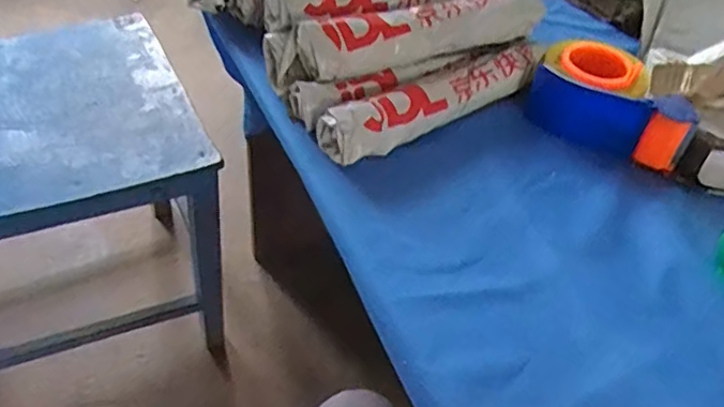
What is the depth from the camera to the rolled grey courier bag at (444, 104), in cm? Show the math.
Edges: (316, 135), (542, 56)
True size across the line of sight ≈ 23.2 cm
Size in the image = sqrt((542 - 316)^2 + (135 - 56)^2) = 239 px
Focal length ≈ 650 px
Distance = focal length * true size / size in the image = 650 * 23.2 / 239 = 63.1 cm
